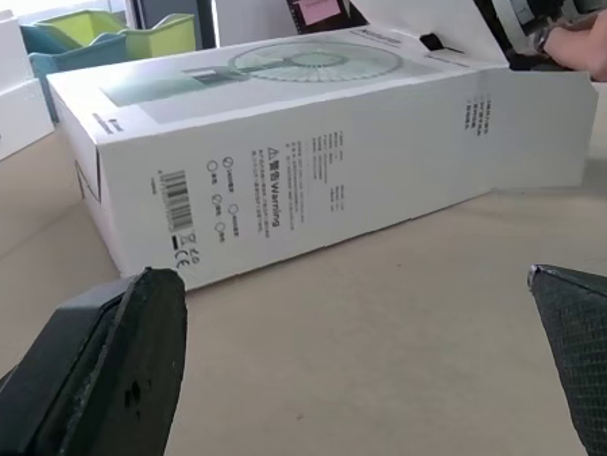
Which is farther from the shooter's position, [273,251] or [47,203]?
[47,203]

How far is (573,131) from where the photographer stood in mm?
343

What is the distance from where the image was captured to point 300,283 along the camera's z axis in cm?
27.8

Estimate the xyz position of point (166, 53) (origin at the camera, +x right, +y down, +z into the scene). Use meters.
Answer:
(-0.142, -0.182, 0.566)

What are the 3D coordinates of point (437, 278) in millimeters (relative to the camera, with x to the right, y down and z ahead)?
(71, 27, 276)

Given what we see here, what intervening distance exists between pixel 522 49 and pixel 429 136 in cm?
12.7

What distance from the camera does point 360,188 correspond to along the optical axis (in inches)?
11.82

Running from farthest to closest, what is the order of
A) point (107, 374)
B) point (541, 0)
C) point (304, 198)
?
point (541, 0) > point (304, 198) > point (107, 374)

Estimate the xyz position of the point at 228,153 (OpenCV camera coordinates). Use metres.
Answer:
(-0.035, -0.035, 0.253)

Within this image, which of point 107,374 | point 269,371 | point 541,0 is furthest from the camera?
point 541,0

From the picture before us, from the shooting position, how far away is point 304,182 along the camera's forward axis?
28.0 centimetres

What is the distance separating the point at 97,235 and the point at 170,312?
0.262 metres

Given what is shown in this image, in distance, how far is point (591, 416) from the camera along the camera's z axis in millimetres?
78

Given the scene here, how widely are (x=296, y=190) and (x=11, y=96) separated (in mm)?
290

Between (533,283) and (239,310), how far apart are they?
18.2 centimetres

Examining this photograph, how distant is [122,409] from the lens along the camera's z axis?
64 millimetres

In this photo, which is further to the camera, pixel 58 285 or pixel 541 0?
pixel 541 0

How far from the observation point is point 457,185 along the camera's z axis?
1.107ft

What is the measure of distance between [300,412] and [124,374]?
0.149 metres

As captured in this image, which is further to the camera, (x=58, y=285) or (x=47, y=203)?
(x=47, y=203)

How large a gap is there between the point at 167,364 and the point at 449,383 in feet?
0.514

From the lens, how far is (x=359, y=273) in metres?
0.284

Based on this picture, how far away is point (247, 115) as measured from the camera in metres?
0.251
